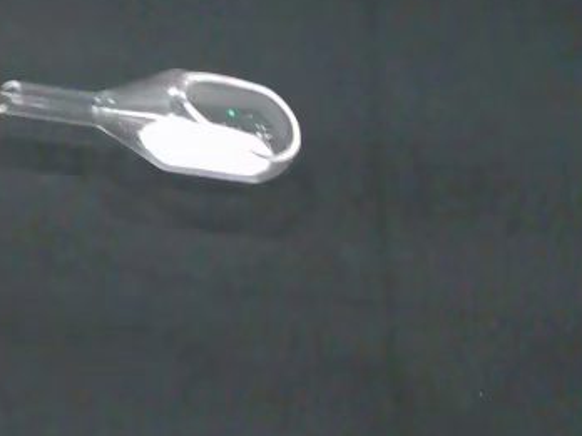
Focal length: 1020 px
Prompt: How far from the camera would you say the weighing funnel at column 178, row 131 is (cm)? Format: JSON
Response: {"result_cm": 36.3}

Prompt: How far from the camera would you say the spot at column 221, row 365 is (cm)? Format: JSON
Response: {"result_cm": 32.1}

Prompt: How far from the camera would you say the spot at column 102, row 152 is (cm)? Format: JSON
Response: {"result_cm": 36.0}

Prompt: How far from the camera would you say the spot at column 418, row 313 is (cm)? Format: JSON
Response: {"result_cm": 34.6}

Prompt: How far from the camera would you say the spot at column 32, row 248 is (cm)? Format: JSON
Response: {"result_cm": 33.1}

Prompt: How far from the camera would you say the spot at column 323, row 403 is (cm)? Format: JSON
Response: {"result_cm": 32.0}

